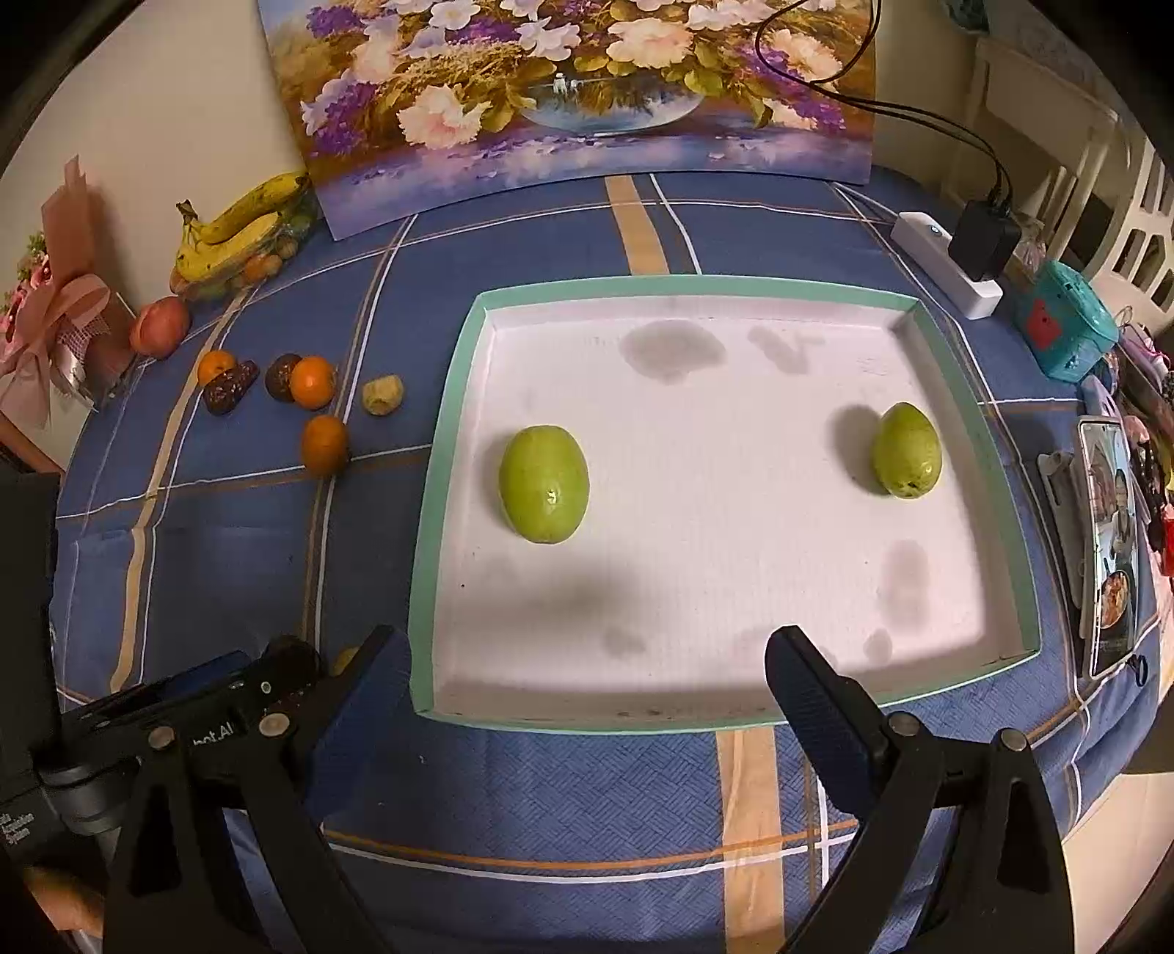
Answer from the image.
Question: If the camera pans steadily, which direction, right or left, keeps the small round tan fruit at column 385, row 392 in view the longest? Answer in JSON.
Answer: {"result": "left"}

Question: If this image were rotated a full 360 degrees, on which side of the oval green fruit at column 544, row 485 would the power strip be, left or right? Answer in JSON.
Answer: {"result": "right"}

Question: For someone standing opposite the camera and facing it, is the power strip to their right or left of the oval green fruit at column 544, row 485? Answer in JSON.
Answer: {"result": "left"}

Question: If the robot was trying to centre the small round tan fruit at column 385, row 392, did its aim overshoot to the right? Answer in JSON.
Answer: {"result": "yes"}

